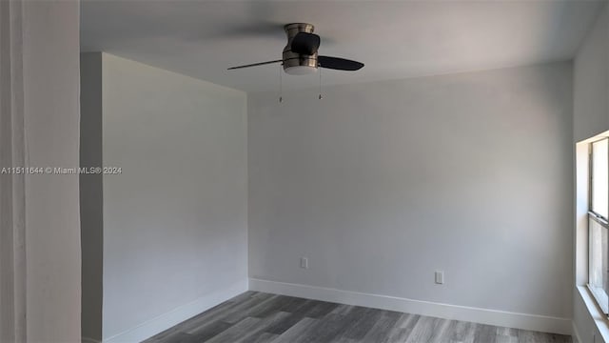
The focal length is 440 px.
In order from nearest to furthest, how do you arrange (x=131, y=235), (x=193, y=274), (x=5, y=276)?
(x=5, y=276), (x=131, y=235), (x=193, y=274)

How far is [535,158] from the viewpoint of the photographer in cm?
397

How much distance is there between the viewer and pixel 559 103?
385cm

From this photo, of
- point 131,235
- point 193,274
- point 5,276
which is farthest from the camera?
point 193,274

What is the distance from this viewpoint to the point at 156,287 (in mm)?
4035

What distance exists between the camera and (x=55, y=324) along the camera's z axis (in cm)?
50

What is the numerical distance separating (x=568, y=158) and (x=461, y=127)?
95cm

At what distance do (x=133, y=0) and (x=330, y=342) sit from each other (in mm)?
3022

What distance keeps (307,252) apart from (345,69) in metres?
2.58

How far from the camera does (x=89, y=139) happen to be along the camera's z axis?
3529 mm

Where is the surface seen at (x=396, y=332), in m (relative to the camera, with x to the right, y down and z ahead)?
(0.83, 1.46, 3.97)

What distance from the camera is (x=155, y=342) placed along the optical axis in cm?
382

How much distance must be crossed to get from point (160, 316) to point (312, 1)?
3154 mm

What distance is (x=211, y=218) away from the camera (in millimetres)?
4730

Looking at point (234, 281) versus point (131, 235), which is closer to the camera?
point (131, 235)

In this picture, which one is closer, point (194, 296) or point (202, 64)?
point (202, 64)

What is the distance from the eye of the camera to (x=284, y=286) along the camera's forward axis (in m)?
5.17

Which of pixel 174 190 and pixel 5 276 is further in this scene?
pixel 174 190

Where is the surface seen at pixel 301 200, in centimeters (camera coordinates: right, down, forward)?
(-4, 34, 506)

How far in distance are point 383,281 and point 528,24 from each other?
2.86 metres

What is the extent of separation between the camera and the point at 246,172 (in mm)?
5328

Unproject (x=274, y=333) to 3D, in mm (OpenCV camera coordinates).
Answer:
(-274, 1484, 4004)

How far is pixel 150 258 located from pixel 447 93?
321 centimetres
